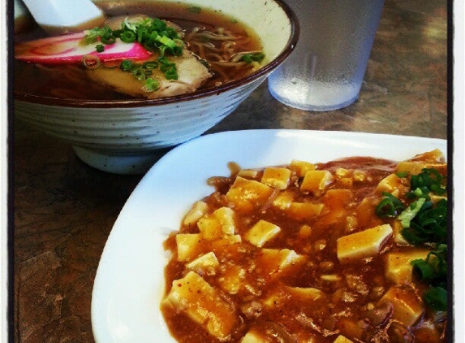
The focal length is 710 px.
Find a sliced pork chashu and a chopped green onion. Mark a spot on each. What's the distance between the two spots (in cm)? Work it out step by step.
Sliced pork chashu: at (165, 87), depth: about 40.1 cm
Chopped green onion: at (411, 212), depth: about 33.1 cm
Gap across the image: about 13.8 cm
Depth gap = 40.1 - 33.1 = 7.0 cm
Distance = sqrt(gap across the image^2 + depth gap^2) = sqrt(13.8^2 + 7.0^2) = 15.5 cm
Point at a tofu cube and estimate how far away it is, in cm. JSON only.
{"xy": [202, 305], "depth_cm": 31.2}
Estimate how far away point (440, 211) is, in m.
0.324
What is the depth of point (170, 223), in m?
0.356
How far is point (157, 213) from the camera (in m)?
0.356
